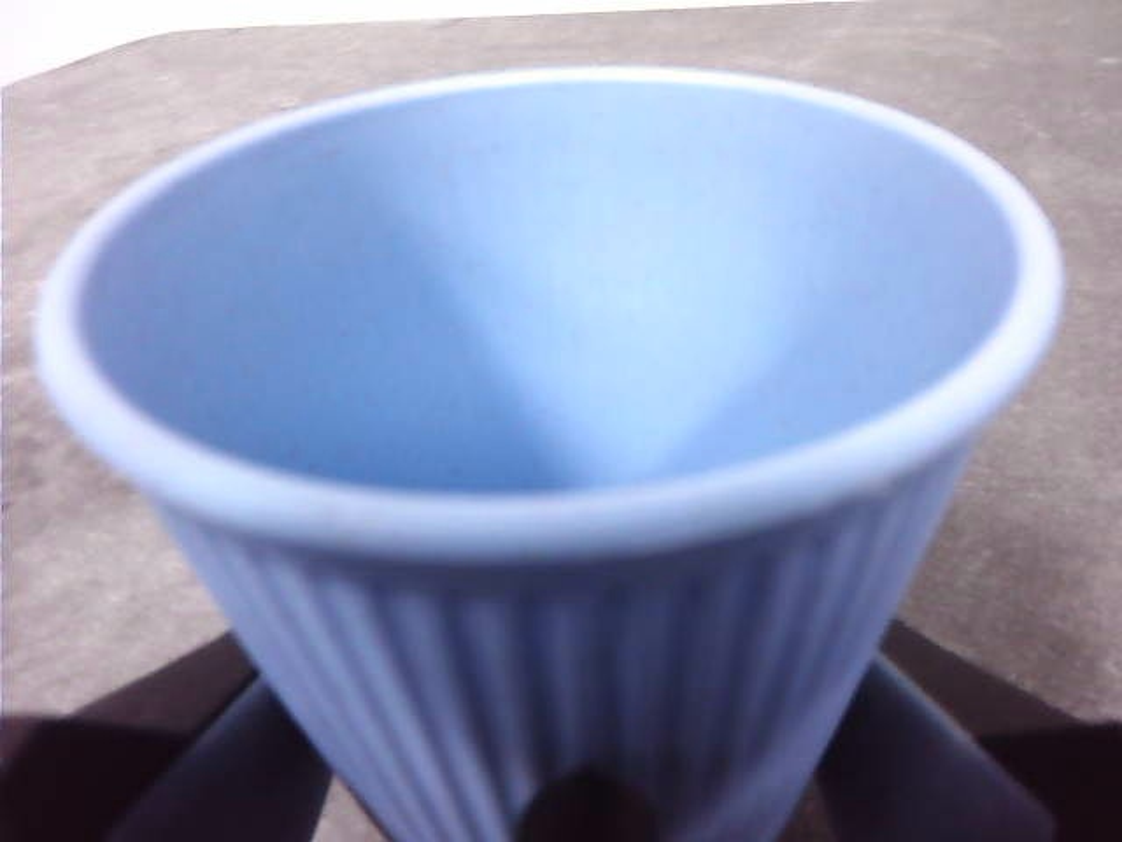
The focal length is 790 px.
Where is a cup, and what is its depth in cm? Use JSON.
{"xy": [542, 351], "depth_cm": 11.4}
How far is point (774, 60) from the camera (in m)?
0.48
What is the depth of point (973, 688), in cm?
7.8
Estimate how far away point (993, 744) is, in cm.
6.6
